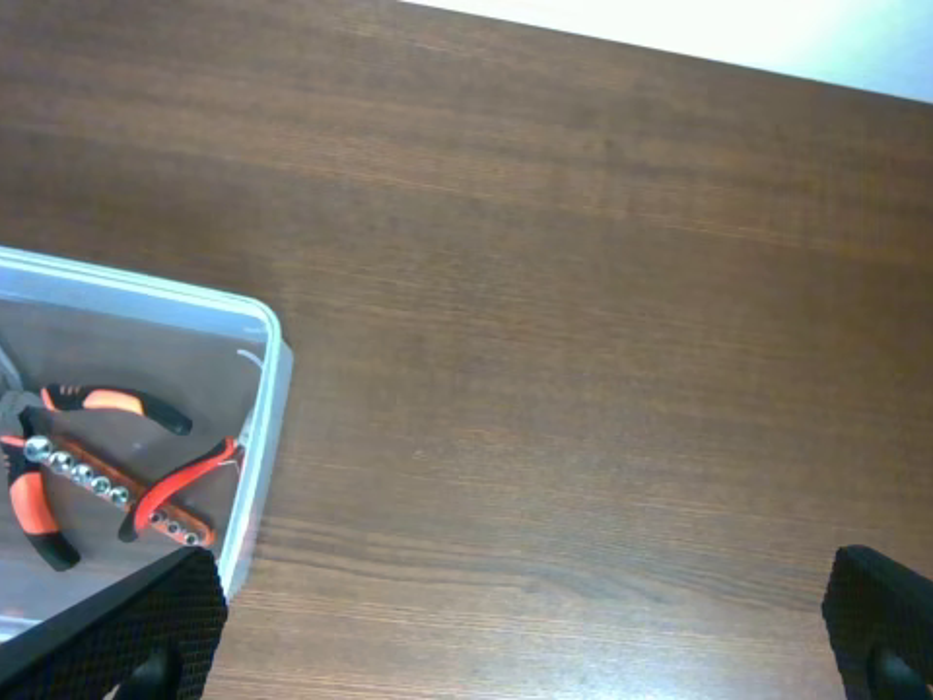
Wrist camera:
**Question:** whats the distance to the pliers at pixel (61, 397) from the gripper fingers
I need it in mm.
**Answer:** 413

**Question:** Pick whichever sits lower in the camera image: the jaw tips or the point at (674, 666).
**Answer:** the point at (674, 666)

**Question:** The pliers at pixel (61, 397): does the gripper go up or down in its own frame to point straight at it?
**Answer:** down

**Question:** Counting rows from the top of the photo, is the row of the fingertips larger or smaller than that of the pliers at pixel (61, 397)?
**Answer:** larger

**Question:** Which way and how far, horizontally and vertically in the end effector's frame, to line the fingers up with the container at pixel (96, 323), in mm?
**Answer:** left by 281, down by 87

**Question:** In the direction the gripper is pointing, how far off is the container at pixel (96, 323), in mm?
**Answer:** 312

